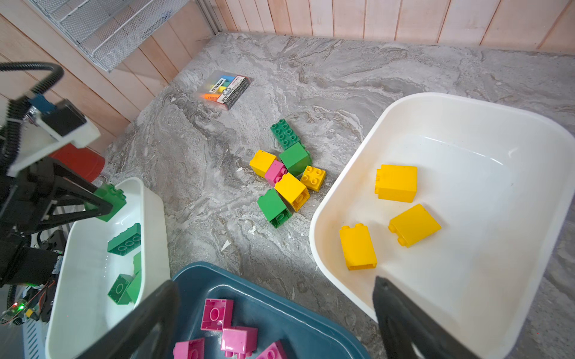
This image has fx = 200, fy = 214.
(1) If a detector's box for the pink lego at (238, 337) landed squarely on the yellow lego at (414, 225), is the box displaced to the right or left of where it belongs?
Solution: Right.
(2) In the camera image, which way should you move to go from the pink lego at (238, 337) toward the yellow lego at (414, 225), left or right?
Solution: Right.
